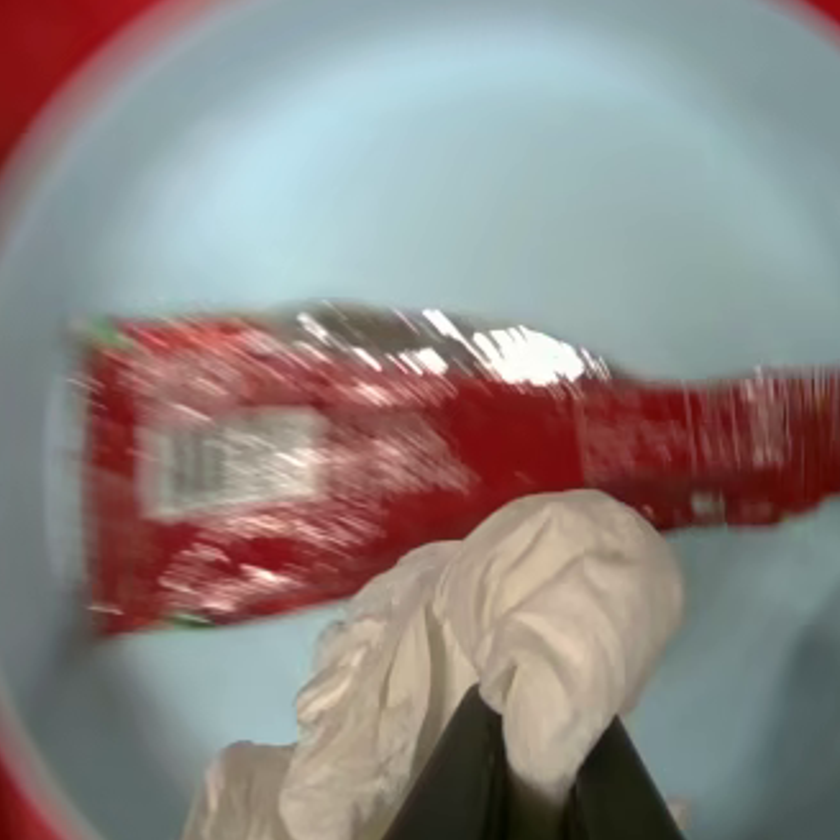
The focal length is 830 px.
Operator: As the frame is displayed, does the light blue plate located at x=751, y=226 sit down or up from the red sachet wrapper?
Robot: Up.
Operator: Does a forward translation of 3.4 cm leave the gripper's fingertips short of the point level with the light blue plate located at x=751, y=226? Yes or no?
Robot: Yes.
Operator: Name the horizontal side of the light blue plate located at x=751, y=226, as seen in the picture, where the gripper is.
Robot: Left.
